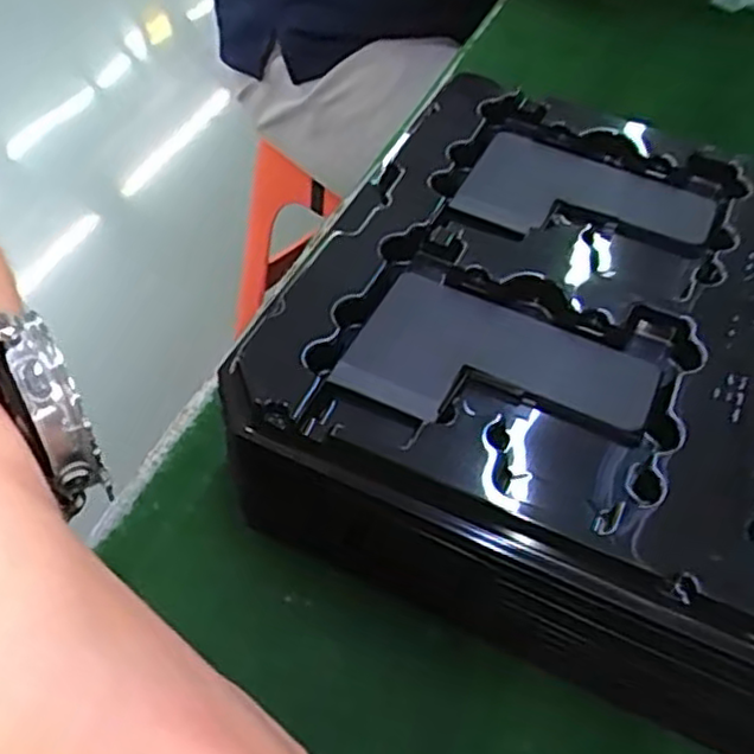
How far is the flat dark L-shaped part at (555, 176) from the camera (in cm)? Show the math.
Edge pixels: (471, 169), (702, 244)
True size ~ 9.7 cm
Size in pixels = sqrt((702 - 471)**2 + (244 - 169)**2) = 243 px
Focal length ~ 800 px
Depth = focal length * true size / size in pixels = 800 * 9.7 / 243 = 31.9 cm
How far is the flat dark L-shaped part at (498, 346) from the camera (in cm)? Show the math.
Edge pixels: (362, 326), (640, 429)
True size ~ 9.7 cm
Size in pixels = sqrt((640 - 362)**2 + (429 - 326)**2) = 296 px
Depth = focal length * true size / size in pixels = 800 * 9.7 / 296 = 26.2 cm
